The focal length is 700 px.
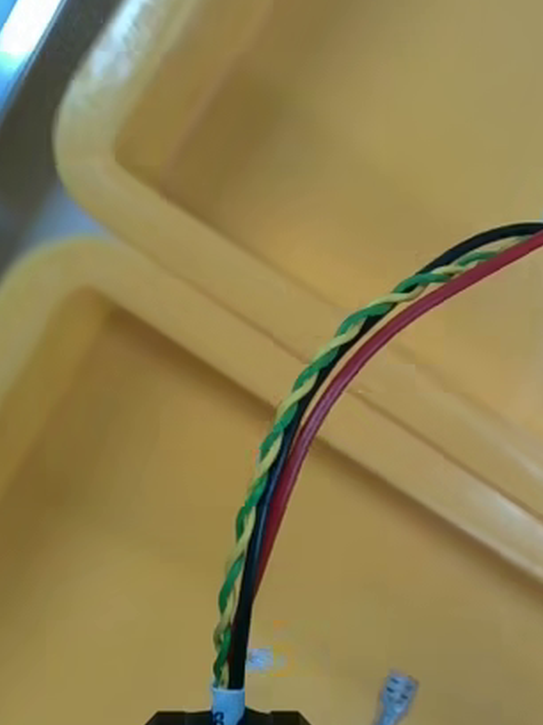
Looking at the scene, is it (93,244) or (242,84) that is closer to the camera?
(93,244)

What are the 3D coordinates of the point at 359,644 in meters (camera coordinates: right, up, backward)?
(0.034, -0.110, -0.270)

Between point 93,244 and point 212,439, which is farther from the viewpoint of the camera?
point 212,439

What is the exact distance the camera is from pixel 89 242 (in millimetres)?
186

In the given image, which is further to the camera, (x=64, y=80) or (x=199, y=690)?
(x=199, y=690)

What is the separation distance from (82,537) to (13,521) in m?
0.027

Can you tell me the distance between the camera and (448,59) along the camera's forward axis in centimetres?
24.9

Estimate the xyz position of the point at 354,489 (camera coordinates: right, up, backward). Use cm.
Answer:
(3.1, -4.8, -26.3)

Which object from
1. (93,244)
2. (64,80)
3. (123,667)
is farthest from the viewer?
(123,667)

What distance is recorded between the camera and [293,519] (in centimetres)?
26.3

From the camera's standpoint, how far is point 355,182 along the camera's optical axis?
252 millimetres

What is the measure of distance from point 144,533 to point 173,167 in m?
0.134

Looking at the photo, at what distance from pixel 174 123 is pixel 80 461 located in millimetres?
125

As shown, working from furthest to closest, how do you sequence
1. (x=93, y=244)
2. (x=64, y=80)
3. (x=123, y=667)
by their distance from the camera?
(x=123, y=667) > (x=64, y=80) > (x=93, y=244)

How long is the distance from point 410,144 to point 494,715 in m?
0.221

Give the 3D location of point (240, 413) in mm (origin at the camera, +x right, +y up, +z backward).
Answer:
(-12, -19, -258)

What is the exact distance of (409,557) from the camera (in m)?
0.267

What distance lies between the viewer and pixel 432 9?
0.247 meters

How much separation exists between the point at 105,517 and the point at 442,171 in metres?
0.176

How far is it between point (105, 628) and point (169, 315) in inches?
5.63

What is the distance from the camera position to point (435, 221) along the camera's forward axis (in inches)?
10.03

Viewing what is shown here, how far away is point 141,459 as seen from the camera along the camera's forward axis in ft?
0.847

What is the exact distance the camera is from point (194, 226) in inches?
7.38
